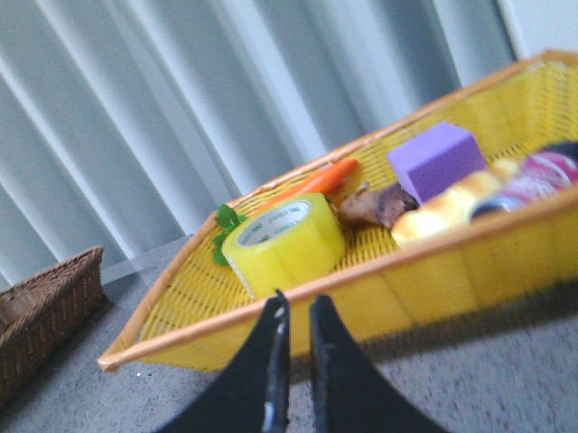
(1) Is the surface at (239, 181) farther from the camera than the surface at (222, 280), or is it the other way around? Reply in plain English.
Solution: Looks like the surface at (239, 181).
(2) the surface at (174, 261) further from lens than the surface at (450, 179)
(Y/N)
Solution: Y
(3) which one closer to camera, the surface at (243, 71) or the surface at (467, 234)? Reply in plain English.
Solution: That's the surface at (467, 234).
(4) What distance separates the surface at (239, 181) from the surface at (450, 179) (centimetres)? Reply in plain English.
Solution: That's roughly 41.8 centimeters.
(5) What's the depth of the surface at (542, 123) in this frame (centimetres)? Reply in plain English.
Solution: It's about 41.1 centimeters away.
